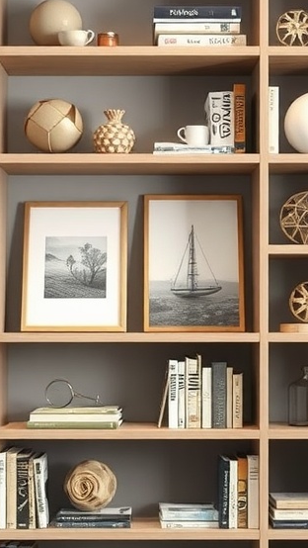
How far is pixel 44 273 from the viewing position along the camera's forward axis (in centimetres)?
313

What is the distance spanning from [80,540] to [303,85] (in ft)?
5.15

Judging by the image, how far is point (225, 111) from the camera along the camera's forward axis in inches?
121

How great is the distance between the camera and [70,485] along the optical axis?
9.67 feet

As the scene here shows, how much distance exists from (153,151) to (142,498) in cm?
107

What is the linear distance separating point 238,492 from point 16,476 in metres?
0.64

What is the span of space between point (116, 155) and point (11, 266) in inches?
20.4

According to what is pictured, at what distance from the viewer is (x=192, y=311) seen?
3.10 meters

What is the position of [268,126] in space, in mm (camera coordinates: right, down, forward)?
(326, -421, 2961)

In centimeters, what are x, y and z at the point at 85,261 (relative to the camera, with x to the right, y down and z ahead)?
(-21, -4, 314)

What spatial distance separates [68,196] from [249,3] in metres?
0.82

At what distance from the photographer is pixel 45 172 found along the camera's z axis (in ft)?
10.4

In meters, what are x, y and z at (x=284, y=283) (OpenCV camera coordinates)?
(0.41, 0.03, 3.22)

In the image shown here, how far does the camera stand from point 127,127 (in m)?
3.05

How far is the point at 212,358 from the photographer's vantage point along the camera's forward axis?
322cm

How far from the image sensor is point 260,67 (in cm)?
298

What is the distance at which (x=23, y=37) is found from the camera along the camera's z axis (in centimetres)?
324

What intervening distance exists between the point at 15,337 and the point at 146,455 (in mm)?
599
